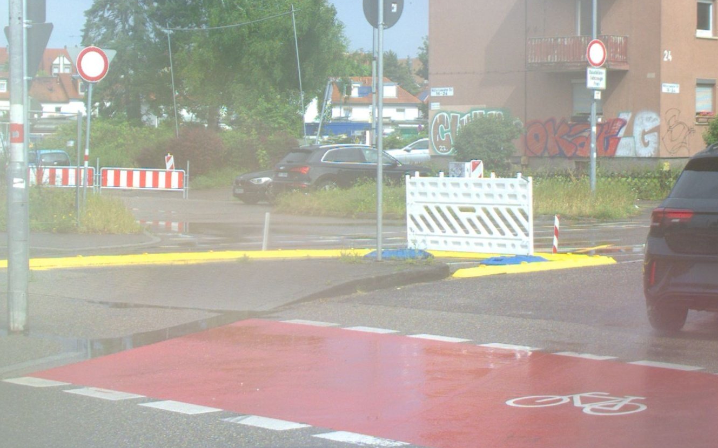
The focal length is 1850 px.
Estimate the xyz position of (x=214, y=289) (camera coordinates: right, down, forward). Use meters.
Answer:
(-1.38, 0.62, 17.60)

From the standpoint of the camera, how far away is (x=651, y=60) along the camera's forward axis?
5870 centimetres

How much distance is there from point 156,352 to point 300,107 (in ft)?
193

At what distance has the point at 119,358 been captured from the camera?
12.8m

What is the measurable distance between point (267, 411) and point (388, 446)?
4.56 feet

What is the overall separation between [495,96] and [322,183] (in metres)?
17.2

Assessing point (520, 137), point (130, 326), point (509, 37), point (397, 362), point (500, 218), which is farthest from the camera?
point (509, 37)

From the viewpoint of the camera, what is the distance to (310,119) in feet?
236

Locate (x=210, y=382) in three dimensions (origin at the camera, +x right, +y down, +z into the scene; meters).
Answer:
(-0.95, 1.01, 11.85)

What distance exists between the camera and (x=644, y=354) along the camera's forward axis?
45.8ft

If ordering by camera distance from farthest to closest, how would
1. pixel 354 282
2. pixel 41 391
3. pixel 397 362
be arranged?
pixel 354 282 > pixel 397 362 > pixel 41 391

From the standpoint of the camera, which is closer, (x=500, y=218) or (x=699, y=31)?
(x=500, y=218)

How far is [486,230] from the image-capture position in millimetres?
23529

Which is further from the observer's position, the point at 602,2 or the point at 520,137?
the point at 602,2

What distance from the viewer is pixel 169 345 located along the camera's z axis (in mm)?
13521

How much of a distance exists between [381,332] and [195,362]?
94.8 inches

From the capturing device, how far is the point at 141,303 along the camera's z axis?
1724 cm

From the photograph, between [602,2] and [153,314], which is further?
[602,2]

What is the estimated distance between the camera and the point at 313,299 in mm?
16985

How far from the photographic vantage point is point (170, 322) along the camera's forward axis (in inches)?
606

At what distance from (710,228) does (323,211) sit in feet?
93.4

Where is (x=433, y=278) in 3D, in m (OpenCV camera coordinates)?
(0.79, 0.57, 19.52)

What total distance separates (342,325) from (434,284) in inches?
170
